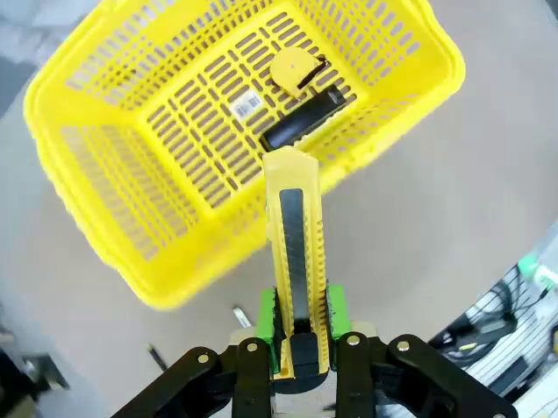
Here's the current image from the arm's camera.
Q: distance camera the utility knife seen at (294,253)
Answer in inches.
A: Approximately 4.9 in.
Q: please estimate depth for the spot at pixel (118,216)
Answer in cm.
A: 28.5 cm, roughly.
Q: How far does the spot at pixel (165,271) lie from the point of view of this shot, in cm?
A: 29.1 cm.
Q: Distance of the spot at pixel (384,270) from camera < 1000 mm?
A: yes
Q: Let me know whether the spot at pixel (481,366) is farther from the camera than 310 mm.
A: yes
